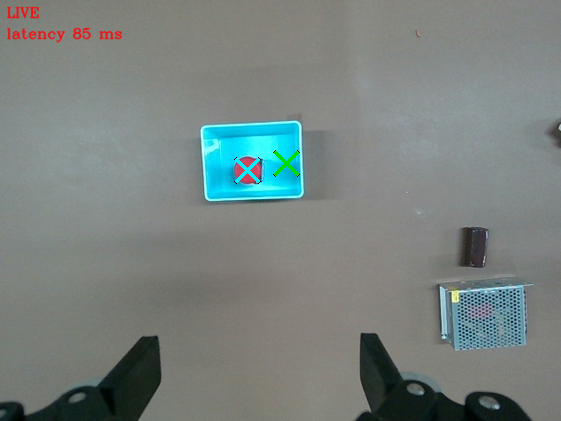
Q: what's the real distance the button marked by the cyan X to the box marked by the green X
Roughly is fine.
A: approximately 0.10 metres
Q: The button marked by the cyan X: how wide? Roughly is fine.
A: approximately 0.04 metres
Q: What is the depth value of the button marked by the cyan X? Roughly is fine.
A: approximately 0.48 metres
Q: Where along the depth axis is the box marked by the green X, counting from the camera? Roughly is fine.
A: approximately 0.55 metres
